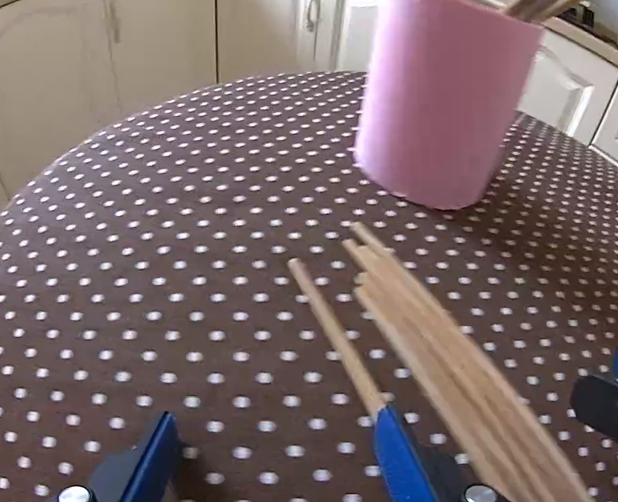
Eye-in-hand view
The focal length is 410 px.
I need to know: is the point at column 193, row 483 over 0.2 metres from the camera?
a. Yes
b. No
b.
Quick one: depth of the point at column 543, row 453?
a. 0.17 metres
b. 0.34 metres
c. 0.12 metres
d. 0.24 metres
c.
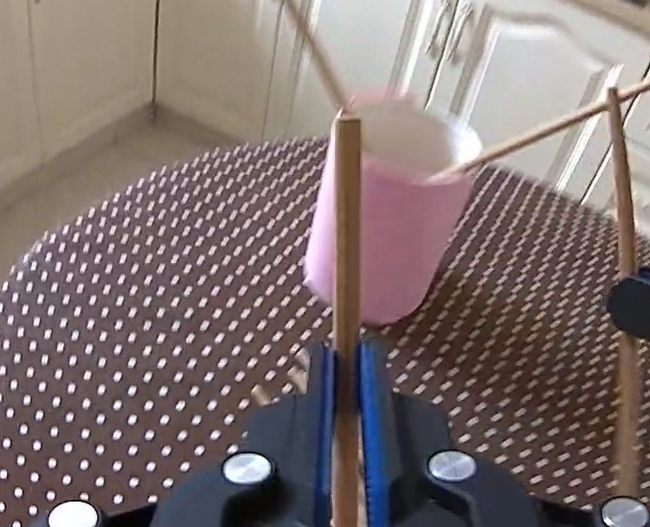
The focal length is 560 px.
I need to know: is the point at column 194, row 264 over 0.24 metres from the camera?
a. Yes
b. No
a.
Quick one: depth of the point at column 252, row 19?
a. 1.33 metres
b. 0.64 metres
a.
